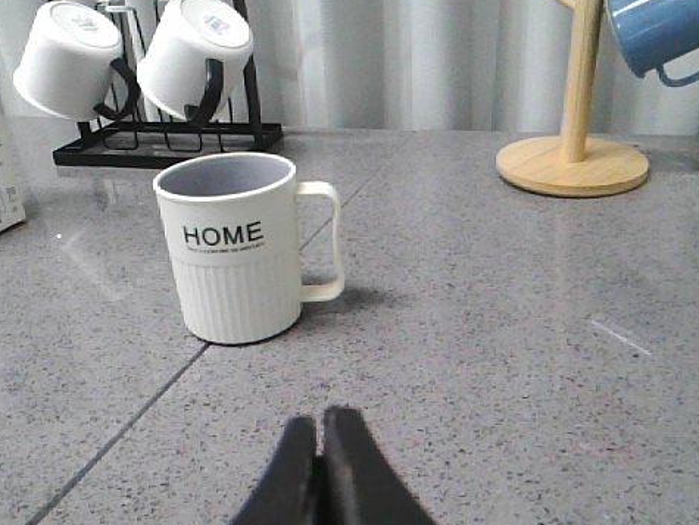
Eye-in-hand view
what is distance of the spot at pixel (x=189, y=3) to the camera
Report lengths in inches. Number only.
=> 26
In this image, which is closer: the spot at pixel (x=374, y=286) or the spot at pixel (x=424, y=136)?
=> spot at pixel (x=374, y=286)
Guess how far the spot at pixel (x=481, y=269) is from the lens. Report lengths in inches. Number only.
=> 20
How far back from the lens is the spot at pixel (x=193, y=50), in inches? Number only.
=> 25
